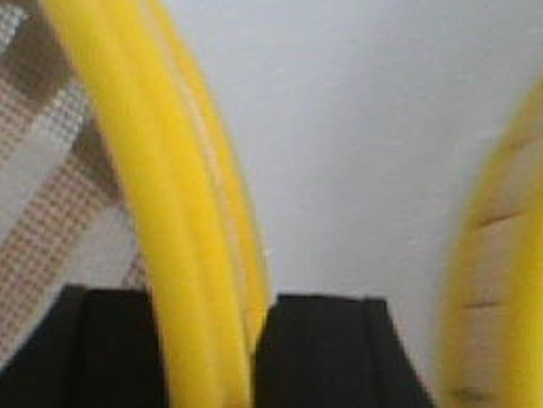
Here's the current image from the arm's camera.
Q: Please compare point (383, 3) and point (514, 189) and say which is nearer to the camera.
A: point (514, 189)
Q: If I'm looking through this camera, how far away is point (463, 170), in centimetres? No need to be exact.
A: ~26 cm
Q: Depth estimate for point (391, 20), please. (in centimetres) No need to be exact.
A: ~26 cm
Q: What's the distance to point (222, 28) from the camera position, in centimetres? No need to be exact.
A: ~26 cm
Q: Check whether the distance from the camera to point (512, 72) is below 40 cm.
A: yes
